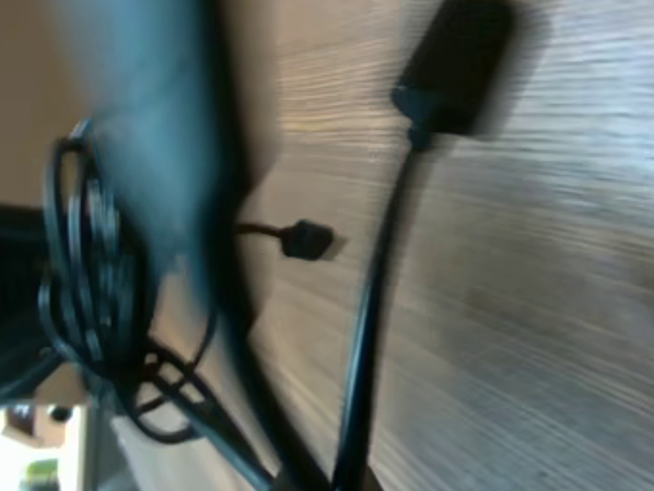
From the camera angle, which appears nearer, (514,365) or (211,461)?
(514,365)

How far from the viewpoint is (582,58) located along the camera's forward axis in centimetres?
19.2

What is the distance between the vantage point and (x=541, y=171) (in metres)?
0.204

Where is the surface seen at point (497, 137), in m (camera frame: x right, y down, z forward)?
(0.061, -0.039, 0.223)

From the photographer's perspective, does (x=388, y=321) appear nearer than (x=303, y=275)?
Yes

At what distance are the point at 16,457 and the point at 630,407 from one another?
2404 millimetres

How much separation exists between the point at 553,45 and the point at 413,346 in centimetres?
12.9

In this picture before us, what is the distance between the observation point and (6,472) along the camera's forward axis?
2.151 metres

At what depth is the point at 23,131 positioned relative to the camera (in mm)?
793

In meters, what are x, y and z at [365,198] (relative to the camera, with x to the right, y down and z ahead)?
(0.018, -0.022, 0.299)

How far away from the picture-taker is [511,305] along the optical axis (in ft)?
0.702

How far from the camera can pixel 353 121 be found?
0.311m

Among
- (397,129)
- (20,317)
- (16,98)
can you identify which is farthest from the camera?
(16,98)

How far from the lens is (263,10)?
0.422 meters

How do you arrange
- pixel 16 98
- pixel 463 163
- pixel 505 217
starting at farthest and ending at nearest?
pixel 16 98
pixel 463 163
pixel 505 217

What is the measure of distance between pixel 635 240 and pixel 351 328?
15.7 centimetres

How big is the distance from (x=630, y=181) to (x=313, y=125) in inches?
7.99

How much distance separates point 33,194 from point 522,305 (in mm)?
751

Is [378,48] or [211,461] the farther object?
[211,461]

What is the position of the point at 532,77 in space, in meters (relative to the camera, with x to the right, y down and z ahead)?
(0.069, -0.056, 0.210)

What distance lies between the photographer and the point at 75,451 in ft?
6.592

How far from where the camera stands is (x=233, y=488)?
44.5 cm

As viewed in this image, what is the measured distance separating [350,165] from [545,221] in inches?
5.13
